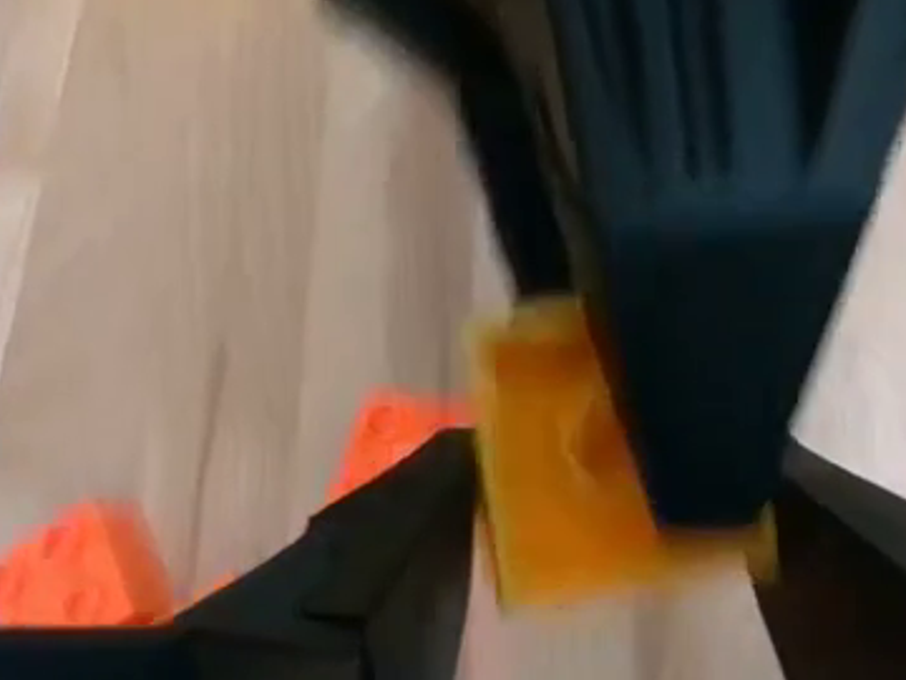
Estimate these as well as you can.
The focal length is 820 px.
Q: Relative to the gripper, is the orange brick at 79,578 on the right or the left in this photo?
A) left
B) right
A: A
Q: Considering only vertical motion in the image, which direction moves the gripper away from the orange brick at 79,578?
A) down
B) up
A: B
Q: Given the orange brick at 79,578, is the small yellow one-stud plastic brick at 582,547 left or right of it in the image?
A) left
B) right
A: B
